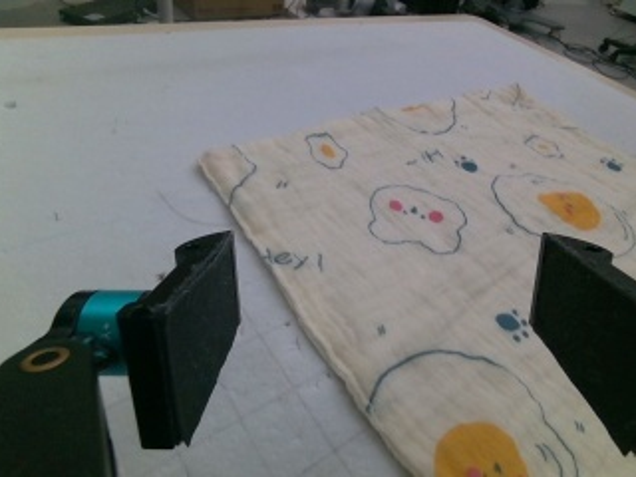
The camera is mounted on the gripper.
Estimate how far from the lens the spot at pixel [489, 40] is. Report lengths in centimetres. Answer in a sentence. Along the camera's viewing axis, the spot at pixel [489, 40] is 48.7cm out.
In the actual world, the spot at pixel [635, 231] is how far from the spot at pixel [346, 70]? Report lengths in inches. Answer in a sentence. The real-world distance between the spot at pixel [635, 231] and the spot at pixel [346, 70] is approximately 9.4in.
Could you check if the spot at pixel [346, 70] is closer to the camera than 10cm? No
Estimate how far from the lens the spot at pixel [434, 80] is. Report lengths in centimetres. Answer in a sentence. The spot at pixel [434, 80] has a depth from the camera of 36.7cm.
